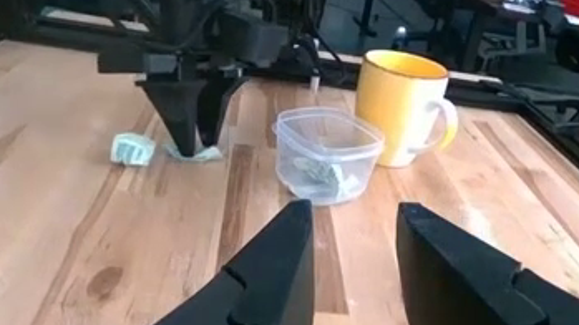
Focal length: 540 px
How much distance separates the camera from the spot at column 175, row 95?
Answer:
~445 mm
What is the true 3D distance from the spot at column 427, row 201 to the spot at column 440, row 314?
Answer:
~426 mm
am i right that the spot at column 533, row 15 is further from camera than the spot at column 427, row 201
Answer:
yes
